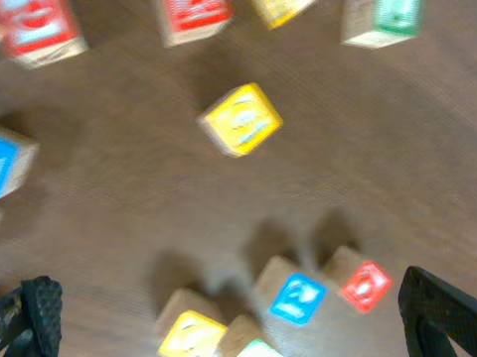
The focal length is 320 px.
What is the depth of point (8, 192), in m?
0.17
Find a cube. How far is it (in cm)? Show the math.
Position in the image: (240, 120)
Edges: (222, 97), (260, 143)
Span in the image = √((260 - 222)² + (143 - 97)²) = 60 px
Actual span ≈ 3.4 cm
Depth = focal length × actual span / span in the image = 320 × 3.4 / 60 = 18.1 cm
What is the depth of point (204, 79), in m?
0.20
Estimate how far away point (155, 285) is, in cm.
21.9
